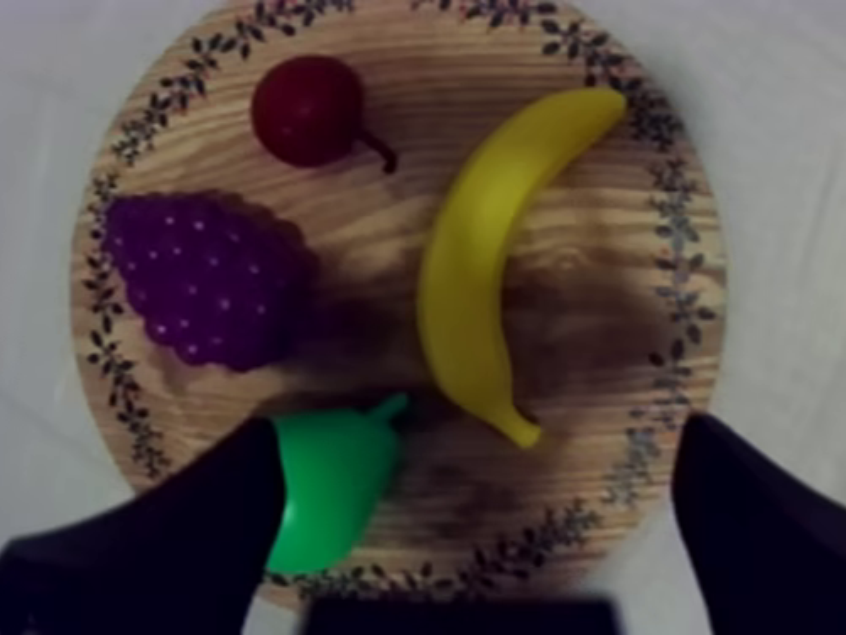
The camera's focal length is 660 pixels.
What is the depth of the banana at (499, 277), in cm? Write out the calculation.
Real size ≈ 12.6 cm
Edge pixels: (465, 409), (546, 97)
Apparent size = √((546 − 465)² + (409 − 97)²) = 322 px
Depth = focal length × real size ÷ apparent size = 660 × 12.6 ÷ 322 = 25.8 cm
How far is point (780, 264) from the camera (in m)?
0.277
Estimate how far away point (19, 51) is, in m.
0.268
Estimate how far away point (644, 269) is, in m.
0.269
